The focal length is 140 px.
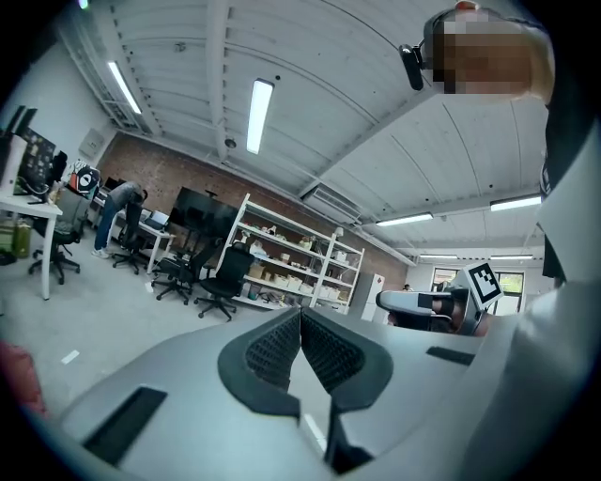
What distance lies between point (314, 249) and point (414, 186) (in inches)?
102.71

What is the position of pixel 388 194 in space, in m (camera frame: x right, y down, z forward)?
(1.867, -0.869, 2.603)

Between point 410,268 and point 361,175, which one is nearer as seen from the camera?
point 361,175

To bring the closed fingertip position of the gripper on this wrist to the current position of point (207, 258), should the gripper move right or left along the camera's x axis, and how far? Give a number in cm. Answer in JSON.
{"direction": "left", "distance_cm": 142.4}

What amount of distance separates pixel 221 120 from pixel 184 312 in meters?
3.062

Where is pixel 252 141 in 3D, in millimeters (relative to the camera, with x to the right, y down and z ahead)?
(-691, -1433, 1846)

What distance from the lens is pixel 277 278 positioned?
9.291 feet

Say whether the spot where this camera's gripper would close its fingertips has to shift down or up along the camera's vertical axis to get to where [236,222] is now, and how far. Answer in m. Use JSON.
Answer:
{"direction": "up", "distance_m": 0.320}

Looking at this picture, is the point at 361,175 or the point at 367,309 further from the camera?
the point at 367,309

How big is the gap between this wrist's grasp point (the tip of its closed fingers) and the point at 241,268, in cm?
241.9

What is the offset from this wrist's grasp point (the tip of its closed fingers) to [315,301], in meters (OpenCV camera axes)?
(0.391, 1.400, 2.917)

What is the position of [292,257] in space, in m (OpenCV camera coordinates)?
(-0.145, 0.532, 3.535)

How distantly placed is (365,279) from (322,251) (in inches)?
68.40

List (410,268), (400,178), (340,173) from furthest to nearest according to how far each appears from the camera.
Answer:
1. (410,268)
2. (340,173)
3. (400,178)

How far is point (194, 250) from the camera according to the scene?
8.040ft

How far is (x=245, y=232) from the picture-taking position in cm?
269.5

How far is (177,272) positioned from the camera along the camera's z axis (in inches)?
64.06

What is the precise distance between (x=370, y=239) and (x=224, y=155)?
4.723m

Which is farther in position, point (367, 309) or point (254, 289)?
point (367, 309)

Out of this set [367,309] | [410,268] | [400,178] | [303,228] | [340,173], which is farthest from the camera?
[410,268]

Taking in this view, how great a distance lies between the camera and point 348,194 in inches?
125.33

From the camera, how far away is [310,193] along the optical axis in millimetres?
3296

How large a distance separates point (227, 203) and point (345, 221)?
120.31 inches

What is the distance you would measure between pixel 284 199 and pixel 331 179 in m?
1.305

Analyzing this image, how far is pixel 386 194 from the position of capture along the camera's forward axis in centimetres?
262.3

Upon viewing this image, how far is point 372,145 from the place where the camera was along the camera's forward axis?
1697 millimetres

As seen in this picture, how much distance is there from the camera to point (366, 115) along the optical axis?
130.5cm
